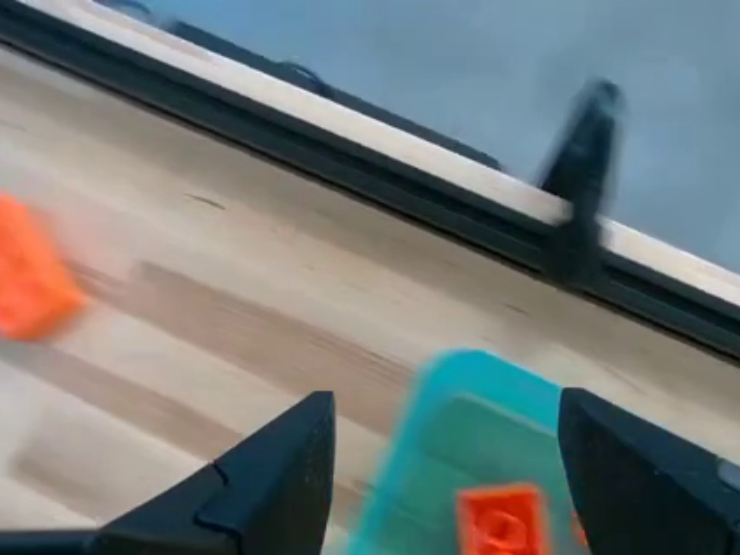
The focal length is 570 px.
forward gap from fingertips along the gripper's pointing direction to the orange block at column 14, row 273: 14.6 cm
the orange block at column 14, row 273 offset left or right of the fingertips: left: 18.4 cm
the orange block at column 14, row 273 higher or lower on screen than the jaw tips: higher
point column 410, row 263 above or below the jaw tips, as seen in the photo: above
